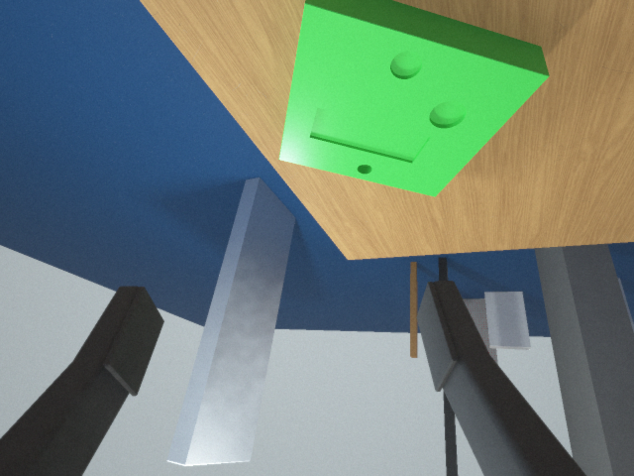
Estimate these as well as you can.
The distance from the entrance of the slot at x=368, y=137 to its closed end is 4 mm.
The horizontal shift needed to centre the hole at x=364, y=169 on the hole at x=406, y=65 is 143 mm.
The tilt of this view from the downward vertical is 63°.
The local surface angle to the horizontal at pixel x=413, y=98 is 0°.
